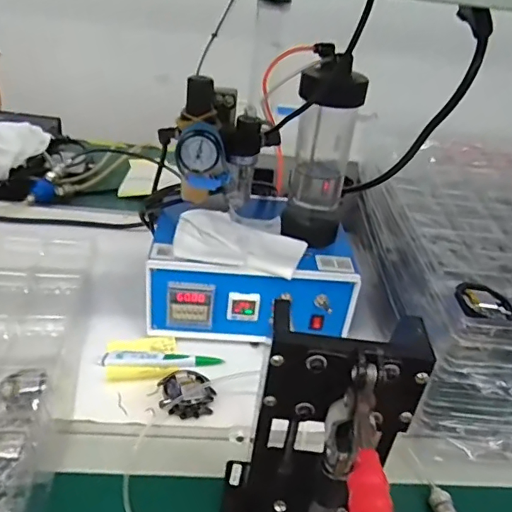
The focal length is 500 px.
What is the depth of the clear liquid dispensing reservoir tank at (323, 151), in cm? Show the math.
Edge pixels: (349, 54), (309, 246)
Physical span ≈ 21.3 cm
Span in the image = √((349 − 309)² + (246 − 54)²) = 196 px
Distance from the camera = focal length × physical span ÷ span in the image = 500 × 21.3 ÷ 196 = 54.3 cm
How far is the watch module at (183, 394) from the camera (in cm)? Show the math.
Edge pixels: (162, 393), (216, 393)
Physical span ≈ 5.5 cm
Span in the image = 216 − 162 = 54 px
Distance from the camera = focal length × physical span ÷ span in the image = 500 × 5.5 ÷ 54 = 50.9 cm
